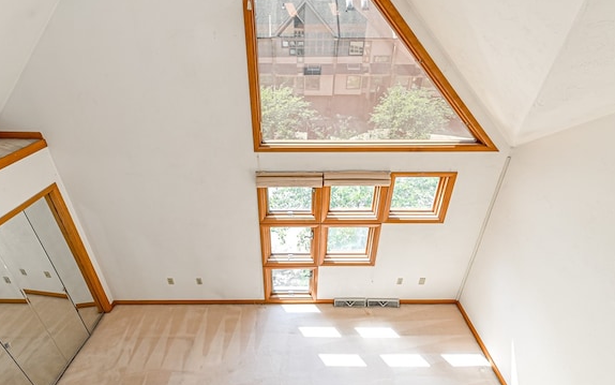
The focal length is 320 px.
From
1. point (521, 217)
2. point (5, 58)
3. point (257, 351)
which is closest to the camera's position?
point (5, 58)

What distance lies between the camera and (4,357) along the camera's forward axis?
2572 mm

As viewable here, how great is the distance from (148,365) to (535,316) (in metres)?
3.78

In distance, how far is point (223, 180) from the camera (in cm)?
318

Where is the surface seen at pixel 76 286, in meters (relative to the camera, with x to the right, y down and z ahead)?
(-2.55, 1.04, 3.40)

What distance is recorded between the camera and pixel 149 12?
7.52ft

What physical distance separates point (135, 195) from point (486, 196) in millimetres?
3676

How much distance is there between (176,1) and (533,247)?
347 centimetres

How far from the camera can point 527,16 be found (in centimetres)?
157

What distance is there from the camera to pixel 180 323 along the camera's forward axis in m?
3.81

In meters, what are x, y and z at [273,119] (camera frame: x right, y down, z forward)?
(-0.32, -0.67, 2.91)

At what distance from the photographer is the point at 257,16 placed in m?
2.42

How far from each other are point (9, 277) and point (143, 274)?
1.32 metres

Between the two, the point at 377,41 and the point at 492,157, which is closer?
the point at 377,41

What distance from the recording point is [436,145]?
307 cm

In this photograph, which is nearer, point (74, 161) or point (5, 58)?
point (5, 58)

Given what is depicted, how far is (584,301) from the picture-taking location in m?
2.29

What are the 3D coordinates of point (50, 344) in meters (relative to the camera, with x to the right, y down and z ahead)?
(-2.57, 1.52, 3.07)

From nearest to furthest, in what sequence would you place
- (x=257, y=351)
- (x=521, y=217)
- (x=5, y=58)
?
1. (x=5, y=58)
2. (x=521, y=217)
3. (x=257, y=351)

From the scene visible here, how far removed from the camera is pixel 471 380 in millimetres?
3291

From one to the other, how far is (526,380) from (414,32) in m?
3.14

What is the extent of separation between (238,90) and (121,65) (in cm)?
95

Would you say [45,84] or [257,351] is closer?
[45,84]
